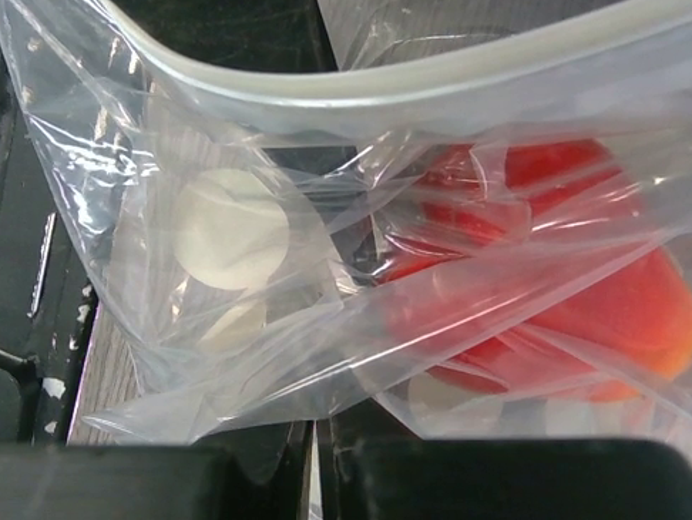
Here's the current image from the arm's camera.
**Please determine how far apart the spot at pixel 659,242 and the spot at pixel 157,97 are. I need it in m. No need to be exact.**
0.15 m

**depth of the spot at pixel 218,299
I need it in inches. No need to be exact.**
7 in

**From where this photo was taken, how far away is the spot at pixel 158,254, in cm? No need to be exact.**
18 cm

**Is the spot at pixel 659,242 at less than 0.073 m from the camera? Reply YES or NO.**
NO

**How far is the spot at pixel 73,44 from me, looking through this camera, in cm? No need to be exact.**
17 cm

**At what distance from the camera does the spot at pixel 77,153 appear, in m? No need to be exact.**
0.18 m

